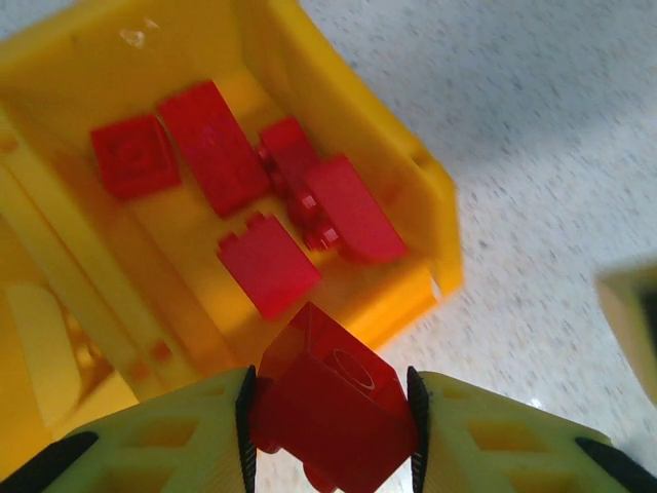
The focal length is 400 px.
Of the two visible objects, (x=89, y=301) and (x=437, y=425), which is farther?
(x=89, y=301)

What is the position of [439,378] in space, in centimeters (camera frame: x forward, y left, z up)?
(8.4, -2.3, -2.8)

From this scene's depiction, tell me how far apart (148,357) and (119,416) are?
65 mm

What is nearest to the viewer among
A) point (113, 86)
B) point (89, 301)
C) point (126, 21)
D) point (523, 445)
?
point (523, 445)

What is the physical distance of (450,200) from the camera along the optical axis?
151 millimetres

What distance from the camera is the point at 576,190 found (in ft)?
0.776

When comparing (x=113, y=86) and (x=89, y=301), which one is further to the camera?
(x=113, y=86)

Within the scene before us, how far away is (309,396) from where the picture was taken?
80mm

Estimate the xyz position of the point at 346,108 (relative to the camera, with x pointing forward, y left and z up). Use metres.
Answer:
(0.153, -0.007, 0.053)

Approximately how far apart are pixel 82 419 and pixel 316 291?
11.8cm

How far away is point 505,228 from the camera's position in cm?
22.9

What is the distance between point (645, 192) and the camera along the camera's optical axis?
240 millimetres

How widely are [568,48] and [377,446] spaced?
277 mm

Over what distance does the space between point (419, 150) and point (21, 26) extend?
23.6 centimetres

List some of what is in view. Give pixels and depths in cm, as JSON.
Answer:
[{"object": "red lego", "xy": [335, 401], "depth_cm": 8.0}]

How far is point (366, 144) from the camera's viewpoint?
15.9cm

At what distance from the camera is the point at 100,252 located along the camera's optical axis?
13.1 cm

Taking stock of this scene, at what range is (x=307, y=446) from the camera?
80mm
